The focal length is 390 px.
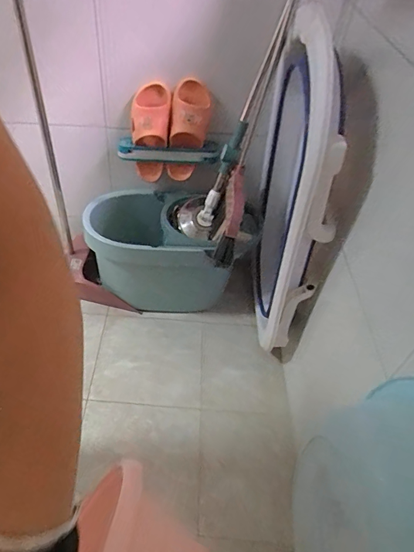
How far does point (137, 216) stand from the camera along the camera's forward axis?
1.25 meters

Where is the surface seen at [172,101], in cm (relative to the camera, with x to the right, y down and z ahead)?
(-9.4, -43.4, 105.1)

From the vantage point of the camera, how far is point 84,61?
1.05m

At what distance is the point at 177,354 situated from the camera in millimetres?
1124

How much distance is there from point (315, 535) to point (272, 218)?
0.85m

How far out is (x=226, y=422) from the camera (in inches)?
38.52

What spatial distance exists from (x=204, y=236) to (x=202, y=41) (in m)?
0.45

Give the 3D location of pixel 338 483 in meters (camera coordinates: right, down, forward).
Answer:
(0.143, 0.229, 0.424)

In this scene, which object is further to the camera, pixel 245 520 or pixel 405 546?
pixel 245 520

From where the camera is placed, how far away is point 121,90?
1.06 m

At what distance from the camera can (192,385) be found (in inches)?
41.19

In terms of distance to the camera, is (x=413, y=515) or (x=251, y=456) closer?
(x=413, y=515)

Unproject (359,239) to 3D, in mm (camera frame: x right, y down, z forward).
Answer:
(403, -91, 1132)

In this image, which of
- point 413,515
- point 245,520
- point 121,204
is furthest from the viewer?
point 121,204

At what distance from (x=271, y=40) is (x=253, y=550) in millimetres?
1092

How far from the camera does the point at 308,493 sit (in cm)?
45.4

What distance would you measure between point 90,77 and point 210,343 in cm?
78.8

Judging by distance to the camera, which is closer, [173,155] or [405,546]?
[405,546]

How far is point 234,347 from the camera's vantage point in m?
1.14

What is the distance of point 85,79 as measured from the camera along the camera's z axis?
107.6 cm

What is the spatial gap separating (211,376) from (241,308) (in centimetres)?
29.7

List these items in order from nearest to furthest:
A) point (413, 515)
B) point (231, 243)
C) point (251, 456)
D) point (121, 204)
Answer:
point (413, 515)
point (251, 456)
point (231, 243)
point (121, 204)

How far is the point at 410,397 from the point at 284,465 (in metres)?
0.56
